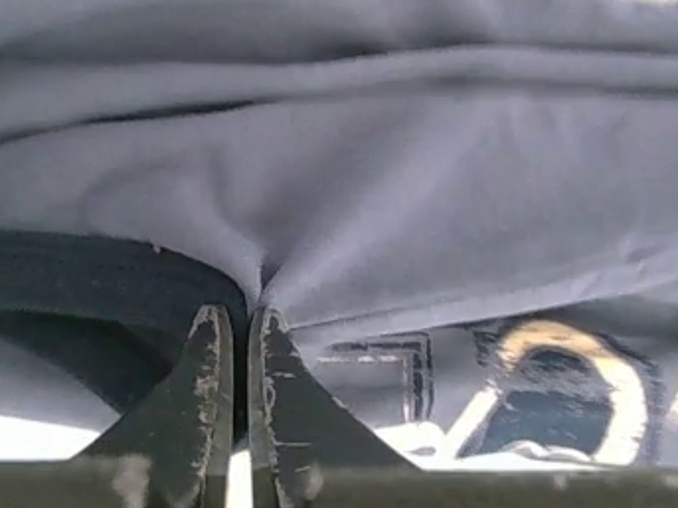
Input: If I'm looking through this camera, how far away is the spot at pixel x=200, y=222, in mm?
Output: I'd say 169 millimeters.
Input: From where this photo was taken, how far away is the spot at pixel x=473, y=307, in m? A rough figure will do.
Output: The depth is 0.19 meters.
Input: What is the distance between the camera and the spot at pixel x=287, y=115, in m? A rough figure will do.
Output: It's 0.18 meters away.
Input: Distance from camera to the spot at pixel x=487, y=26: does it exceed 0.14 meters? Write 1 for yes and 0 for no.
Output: 1
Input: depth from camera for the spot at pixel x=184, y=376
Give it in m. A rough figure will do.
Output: The depth is 0.11 meters.
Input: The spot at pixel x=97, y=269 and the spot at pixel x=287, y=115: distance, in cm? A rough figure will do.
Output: Approximately 6 centimeters.
